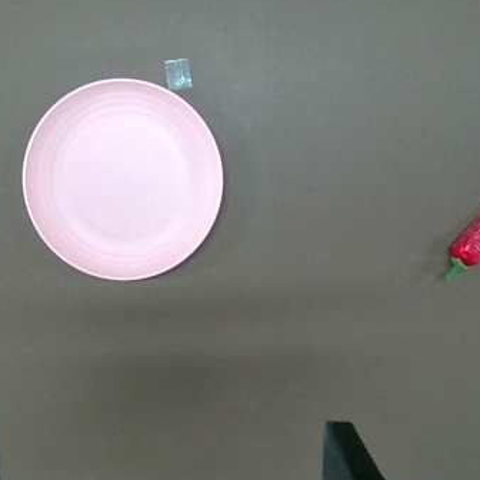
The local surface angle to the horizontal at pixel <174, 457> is 0°.
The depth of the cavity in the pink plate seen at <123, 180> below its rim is 0.7 inches.
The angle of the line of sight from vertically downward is 7°.
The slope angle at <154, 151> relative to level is 2°.
